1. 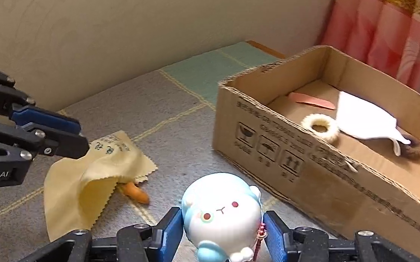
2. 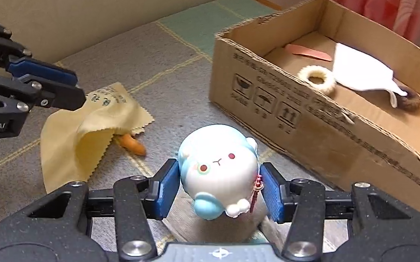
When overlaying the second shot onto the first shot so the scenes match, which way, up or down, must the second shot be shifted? down
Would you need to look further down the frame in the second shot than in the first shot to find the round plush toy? no
